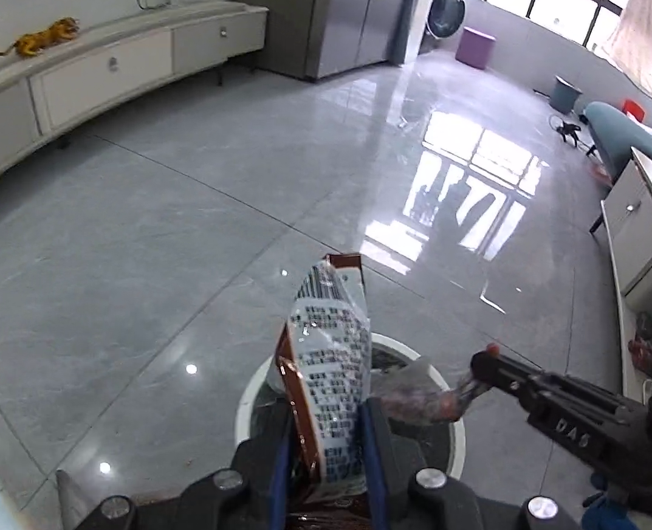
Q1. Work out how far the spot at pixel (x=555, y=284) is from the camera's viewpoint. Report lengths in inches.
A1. 39 in

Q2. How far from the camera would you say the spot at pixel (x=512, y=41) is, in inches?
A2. 110 in

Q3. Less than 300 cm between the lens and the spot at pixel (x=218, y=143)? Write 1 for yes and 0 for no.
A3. 1

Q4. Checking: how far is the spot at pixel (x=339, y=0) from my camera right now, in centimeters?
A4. 146 cm

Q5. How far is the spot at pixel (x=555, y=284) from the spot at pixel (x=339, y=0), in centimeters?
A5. 153 cm

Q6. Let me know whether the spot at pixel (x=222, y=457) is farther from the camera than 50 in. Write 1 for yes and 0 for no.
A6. 0

